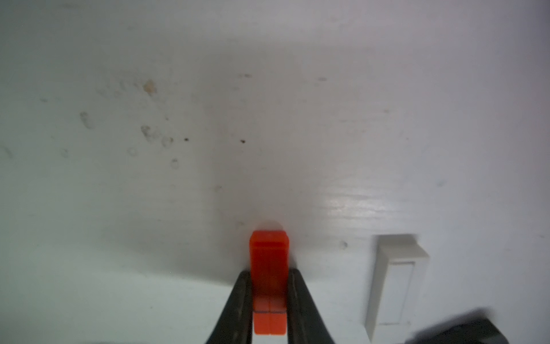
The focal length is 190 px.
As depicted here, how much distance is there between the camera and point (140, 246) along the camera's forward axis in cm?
8.4

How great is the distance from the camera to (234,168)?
7.0cm

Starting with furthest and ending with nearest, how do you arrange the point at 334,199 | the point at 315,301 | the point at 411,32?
the point at 315,301, the point at 334,199, the point at 411,32

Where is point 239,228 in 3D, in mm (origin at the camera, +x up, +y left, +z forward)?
(-23, 14, 79)

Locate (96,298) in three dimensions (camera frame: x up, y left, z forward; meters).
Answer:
(-0.060, 0.088, 0.096)

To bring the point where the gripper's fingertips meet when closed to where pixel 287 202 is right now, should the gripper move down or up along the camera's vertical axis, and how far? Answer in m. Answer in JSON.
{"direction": "up", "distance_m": 0.039}

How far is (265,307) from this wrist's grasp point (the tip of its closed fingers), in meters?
0.012

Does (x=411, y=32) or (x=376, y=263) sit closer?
(x=411, y=32)

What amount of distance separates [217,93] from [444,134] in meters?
0.075

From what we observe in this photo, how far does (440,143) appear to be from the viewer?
0.212 feet

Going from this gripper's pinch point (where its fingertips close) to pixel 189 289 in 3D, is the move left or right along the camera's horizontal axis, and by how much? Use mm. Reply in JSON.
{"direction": "left", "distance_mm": 40}

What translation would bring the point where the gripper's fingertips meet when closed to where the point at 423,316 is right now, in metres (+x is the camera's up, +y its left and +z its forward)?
(-0.020, -0.077, 0.003)

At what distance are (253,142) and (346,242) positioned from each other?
5.6cm

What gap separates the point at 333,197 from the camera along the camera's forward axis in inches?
2.89

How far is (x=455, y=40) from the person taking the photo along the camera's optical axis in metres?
0.054

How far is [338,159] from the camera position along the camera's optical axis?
67mm

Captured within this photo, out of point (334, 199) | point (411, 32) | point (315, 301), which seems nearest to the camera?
point (411, 32)

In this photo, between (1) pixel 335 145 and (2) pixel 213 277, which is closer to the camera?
(1) pixel 335 145

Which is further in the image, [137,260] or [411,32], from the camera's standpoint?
[137,260]

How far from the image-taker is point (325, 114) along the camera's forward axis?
2.45 inches

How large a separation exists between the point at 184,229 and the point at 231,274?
30 millimetres

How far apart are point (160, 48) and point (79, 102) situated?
0.033 m

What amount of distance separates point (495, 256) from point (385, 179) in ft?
0.211

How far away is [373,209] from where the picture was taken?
7.5cm

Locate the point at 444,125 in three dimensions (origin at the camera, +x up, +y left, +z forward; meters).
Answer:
(0.013, -0.056, 0.062)

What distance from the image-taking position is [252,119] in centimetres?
6.3
